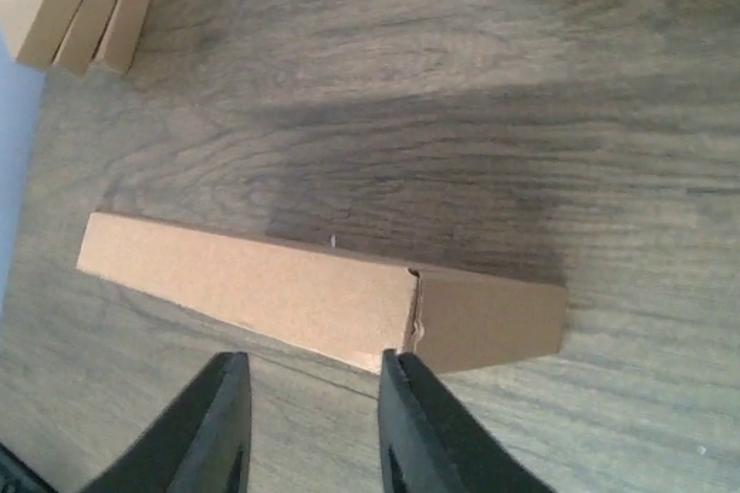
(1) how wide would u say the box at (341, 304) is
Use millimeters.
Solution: 32
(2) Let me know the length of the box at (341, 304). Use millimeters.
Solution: 234
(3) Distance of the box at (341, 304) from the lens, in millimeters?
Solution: 173
